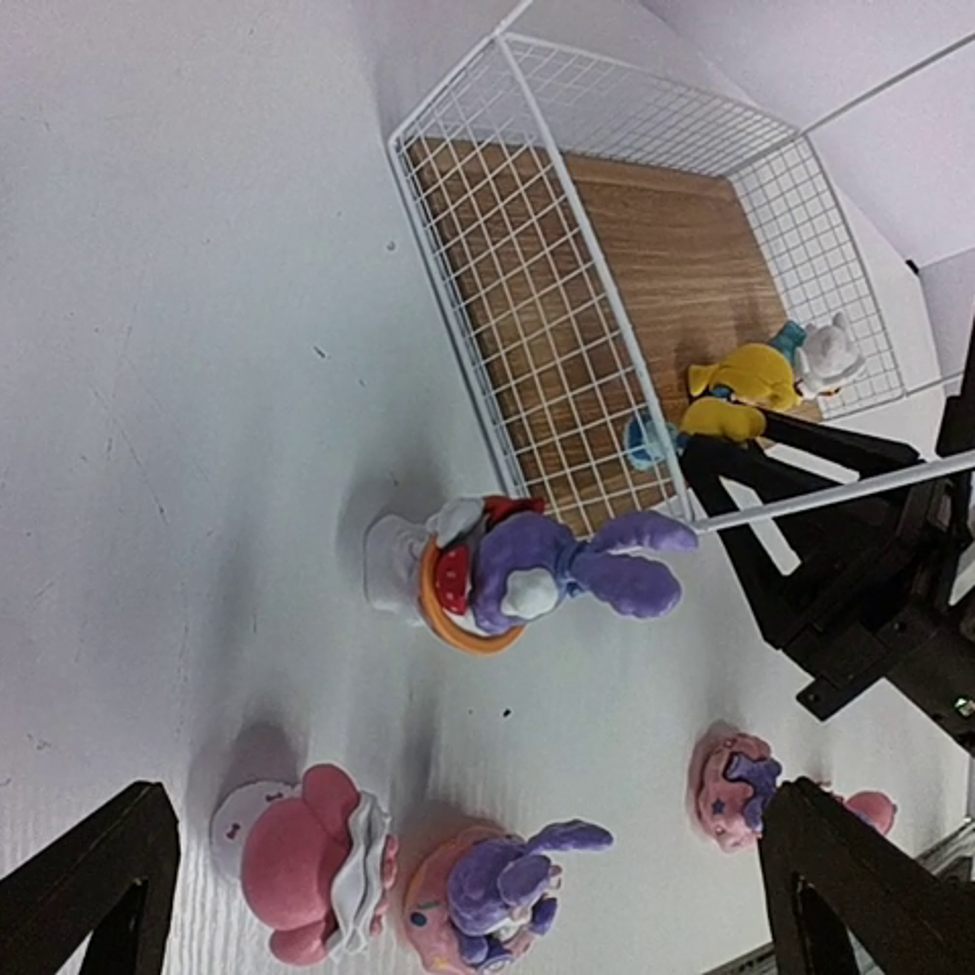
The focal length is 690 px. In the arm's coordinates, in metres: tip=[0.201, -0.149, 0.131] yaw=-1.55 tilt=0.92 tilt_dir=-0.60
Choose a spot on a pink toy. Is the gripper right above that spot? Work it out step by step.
Pink toy: pixel (309, 848)
Going straight down, the gripper lands at: (209, 733)
Offset right in the picture ≈ 0.011 m
Offset up in the picture ≈ -0.024 m
Picture right, in the arm's axes = (cos(yaw), sin(yaw)) = (cos(-1.55), sin(-1.55)) = (0.021, -1.000)
Picture up, in the arm's axes = (-sin(yaw), cos(yaw)) = (1.000, 0.021)
Move = offset right × picture right + offset up × picture up = 0.011 × (0.021, -1.000) + (-0.024) × (1.000, 0.021) = (-0.024, -0.012) m
New position = tip + move = (0.201, -0.149) + (-0.024, -0.012) = (0.177, -0.161) m
Distance to move = √((-0.024)² + (-0.012)²) = 0.027 m
Lined up (within 0.02 m)? 0.027 ≥ 0.02, so no
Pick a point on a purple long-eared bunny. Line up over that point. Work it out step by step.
Purple long-eared bunny: pixel (529, 543)
Going straight down, the gripper lands at: (209, 733)
Offset right in the picture ≈ 0.066 m
Offset up in the picture ≈ 0.060 m
Picture right, in the arm's axes = (cos(yaw), sin(yaw)) = (cos(-1.55), sin(-1.55)) = (0.021, -1.000)
Picture up, in the arm's axes = (-sin(yaw), cos(yaw)) = (1.000, 0.021)
Move = offset right × picture right + offset up × picture up = 0.066 × (0.021, -1.000) + 0.060 × (1.000, 0.021) = (0.061, -0.065) m
New position = tip + move = (0.201, -0.149) + (0.061, -0.065) = (0.262, -0.214) m
Distance to move = √(0.061² + (-0.065)²) = 0.089 m
Already lined up (within 0.02 m)? 0.089 ≥ 0.02, so no
